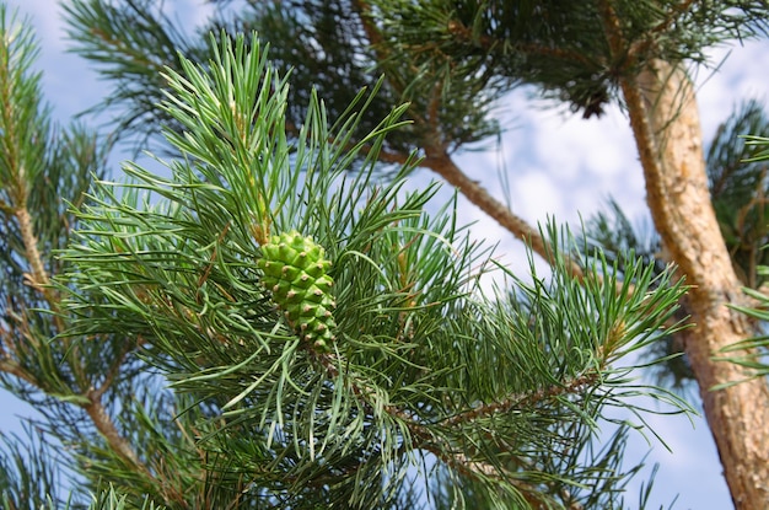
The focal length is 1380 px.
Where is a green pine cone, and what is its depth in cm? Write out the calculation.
Location: (300, 285)
Opposite edges: (280, 235), (326, 349)
Apparent size = sqrt((326 - 280)^2 + (349 - 235)^2) = 123 px
Physical size ≈ 4.8 cm
Depth = focal length * physical size / apparent size = 1380 * 4.8 / 123 = 53.9 cm
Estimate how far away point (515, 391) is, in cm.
60.6
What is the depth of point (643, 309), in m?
0.58
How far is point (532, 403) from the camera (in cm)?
60.1
